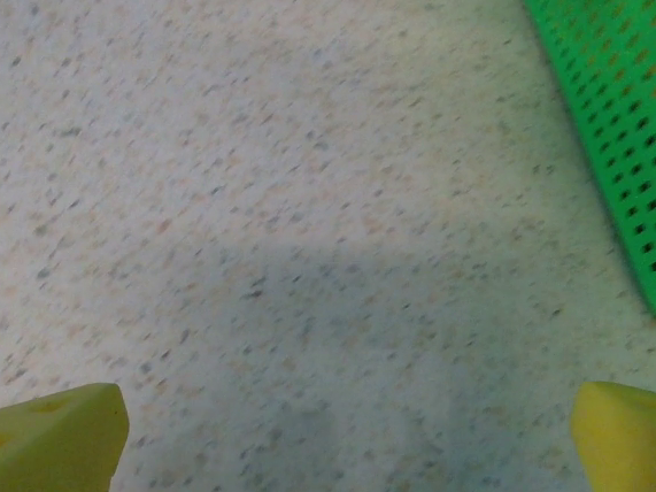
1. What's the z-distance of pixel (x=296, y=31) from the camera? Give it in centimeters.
21.6 cm
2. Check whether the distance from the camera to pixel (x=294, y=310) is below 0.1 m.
No
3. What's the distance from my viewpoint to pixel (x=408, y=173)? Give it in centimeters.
18.7 cm
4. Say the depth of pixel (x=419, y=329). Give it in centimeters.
16.1 cm
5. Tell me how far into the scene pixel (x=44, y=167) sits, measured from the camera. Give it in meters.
0.175 m
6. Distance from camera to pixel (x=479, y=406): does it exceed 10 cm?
Yes
